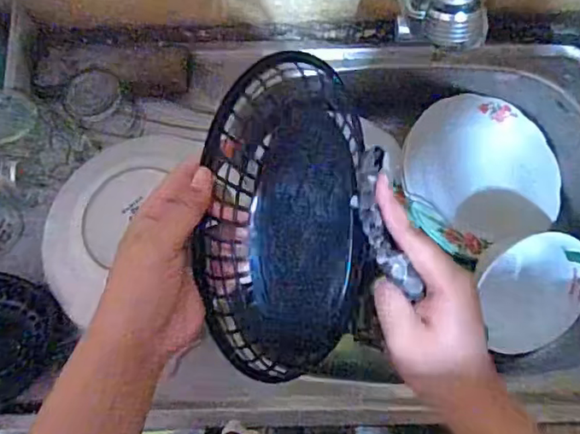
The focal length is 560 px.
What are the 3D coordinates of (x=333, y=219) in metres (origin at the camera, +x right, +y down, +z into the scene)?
(0.028, 0.000, 0.363)

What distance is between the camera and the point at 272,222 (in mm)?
349

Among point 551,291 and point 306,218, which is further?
point 551,291

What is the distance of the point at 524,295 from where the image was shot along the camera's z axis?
2.241ft

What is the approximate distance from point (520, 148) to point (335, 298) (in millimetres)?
456

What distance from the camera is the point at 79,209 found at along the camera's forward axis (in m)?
0.555

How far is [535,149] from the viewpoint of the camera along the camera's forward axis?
2.358ft

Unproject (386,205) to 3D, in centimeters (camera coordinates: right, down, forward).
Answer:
(6.3, -0.9, 36.5)

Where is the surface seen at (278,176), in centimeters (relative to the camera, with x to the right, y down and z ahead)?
(-0.6, -2.6, 34.4)

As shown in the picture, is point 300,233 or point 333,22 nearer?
point 300,233

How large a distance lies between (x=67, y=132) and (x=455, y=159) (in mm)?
464

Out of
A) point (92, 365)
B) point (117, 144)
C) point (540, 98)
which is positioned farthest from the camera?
point (540, 98)

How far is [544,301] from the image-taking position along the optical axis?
0.674 metres

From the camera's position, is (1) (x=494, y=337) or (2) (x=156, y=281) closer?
(2) (x=156, y=281)

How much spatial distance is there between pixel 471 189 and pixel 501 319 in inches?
6.19

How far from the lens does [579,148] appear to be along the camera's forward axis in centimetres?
65.9

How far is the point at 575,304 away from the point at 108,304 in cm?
53.8

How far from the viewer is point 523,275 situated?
2.243 ft

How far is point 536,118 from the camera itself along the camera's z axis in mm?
709

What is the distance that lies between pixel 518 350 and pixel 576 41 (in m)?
0.380

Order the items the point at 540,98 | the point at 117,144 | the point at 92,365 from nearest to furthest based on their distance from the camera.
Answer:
the point at 92,365 → the point at 117,144 → the point at 540,98

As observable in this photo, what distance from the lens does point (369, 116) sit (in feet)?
2.286

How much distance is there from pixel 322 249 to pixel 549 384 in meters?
0.361
